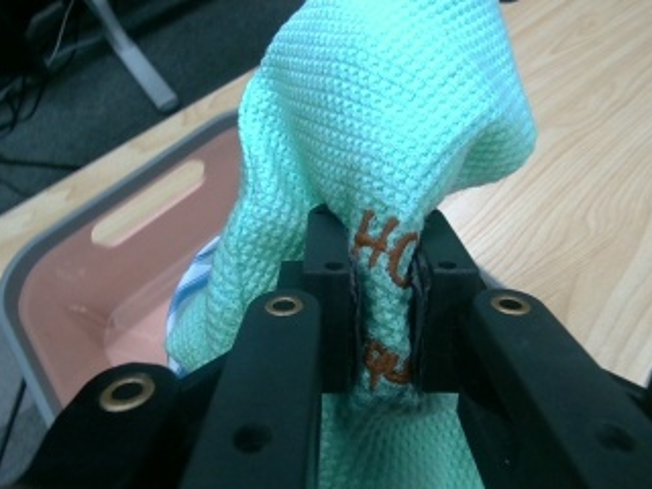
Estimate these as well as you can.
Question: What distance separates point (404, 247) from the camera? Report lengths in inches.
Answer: Maybe 3.4in.

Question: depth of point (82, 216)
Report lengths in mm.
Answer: About 268mm from the camera.

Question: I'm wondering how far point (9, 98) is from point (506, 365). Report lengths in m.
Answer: I get 1.767m.

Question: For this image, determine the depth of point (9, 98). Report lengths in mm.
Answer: 1419mm.

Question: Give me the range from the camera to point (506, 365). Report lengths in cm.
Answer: It's 6.2cm away.

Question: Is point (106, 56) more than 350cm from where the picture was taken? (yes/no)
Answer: No.

